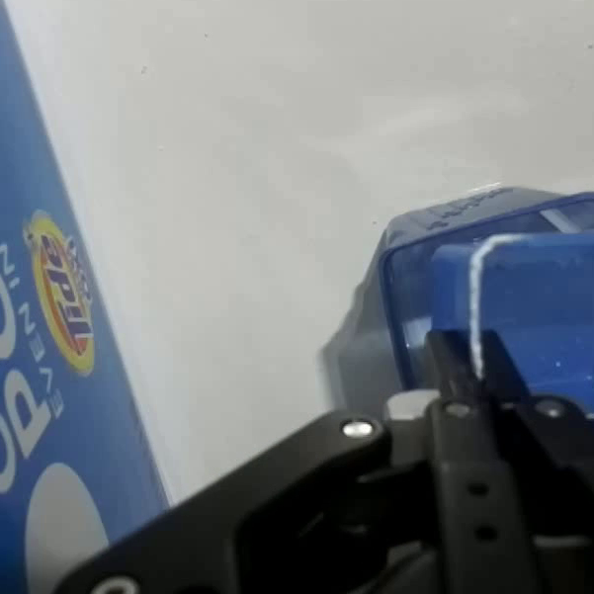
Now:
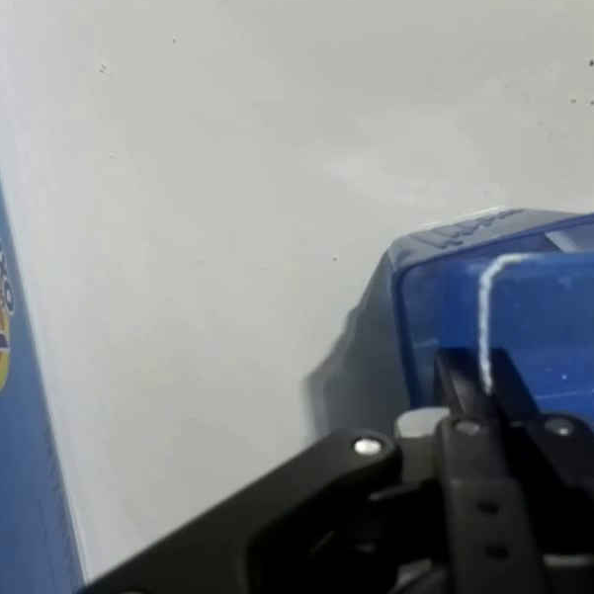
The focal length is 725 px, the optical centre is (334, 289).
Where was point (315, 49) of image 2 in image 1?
[337, 27]
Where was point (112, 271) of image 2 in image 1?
[172, 254]
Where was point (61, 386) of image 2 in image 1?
[139, 362]
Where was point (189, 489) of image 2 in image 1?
[261, 444]
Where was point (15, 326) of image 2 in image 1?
[94, 312]
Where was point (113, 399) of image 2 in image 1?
[185, 369]
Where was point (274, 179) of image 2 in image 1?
[310, 153]
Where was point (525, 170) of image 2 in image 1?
[547, 119]
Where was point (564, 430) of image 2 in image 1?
on the gripper
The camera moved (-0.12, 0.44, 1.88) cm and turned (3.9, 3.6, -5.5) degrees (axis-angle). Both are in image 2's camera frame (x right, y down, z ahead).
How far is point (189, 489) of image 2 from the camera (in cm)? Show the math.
In image 1: (261, 444)
Lens distortion: small
With the camera's turn undone = (261, 444) rotated by (-3.9, -3.6, 5.5) degrees = (196, 488)
Shift in x = 196 - 189 = 7 px, too small to triangulate
Depth by eye ~ 25.5 cm
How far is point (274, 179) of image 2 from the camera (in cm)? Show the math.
In image 1: (310, 153)
Lens distortion: small
With the camera's turn undone = (310, 153) rotated by (-3.9, -3.6, 5.5) degrees = (276, 199)
Shift in y = 199 - 179 = 20 px
Pixels from centre = 199 - 289 = -90 px
Depth = (focal length * move down - pixels from centre * move ahead) / shift = (725 * 0.44 - (-90) * 1.88) / 20 = (319 - (-169.2)) / 20 = 488.2 / 20 = 24.4 cm
